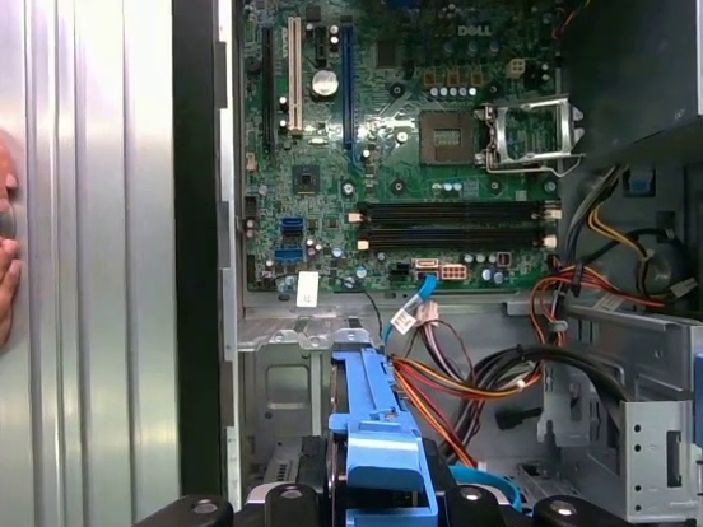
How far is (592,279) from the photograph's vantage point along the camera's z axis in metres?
0.359

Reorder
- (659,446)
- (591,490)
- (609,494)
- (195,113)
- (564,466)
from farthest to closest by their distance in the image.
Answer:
(564,466)
(591,490)
(609,494)
(659,446)
(195,113)

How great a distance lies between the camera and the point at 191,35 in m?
0.232

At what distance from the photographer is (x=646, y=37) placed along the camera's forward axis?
0.967 feet

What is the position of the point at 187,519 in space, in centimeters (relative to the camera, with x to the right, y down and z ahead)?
(-3.3, 5.2, 9.9)

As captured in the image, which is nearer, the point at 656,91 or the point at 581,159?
the point at 656,91

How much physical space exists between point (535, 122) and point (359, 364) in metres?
0.283

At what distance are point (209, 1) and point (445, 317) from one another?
0.911 ft

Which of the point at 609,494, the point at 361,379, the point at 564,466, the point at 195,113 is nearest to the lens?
the point at 361,379

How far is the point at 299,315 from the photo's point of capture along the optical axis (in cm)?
38.3

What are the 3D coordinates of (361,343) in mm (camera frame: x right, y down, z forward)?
(4, 37, 234)

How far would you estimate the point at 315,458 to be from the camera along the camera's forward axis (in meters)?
0.136

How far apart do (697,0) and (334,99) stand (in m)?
0.231

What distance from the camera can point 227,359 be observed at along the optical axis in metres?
0.241

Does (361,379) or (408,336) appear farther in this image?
(408,336)

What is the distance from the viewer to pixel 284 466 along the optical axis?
1.261 ft

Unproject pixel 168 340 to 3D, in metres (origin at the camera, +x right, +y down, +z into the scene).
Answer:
(-0.150, 0.063, 0.408)

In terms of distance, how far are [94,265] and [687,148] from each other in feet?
1.439

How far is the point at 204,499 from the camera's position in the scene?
0.107 m

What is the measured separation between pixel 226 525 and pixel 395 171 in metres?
0.323

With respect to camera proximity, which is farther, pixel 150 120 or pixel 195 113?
pixel 150 120

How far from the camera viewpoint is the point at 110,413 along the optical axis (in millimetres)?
406

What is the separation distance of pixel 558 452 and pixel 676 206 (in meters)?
0.220
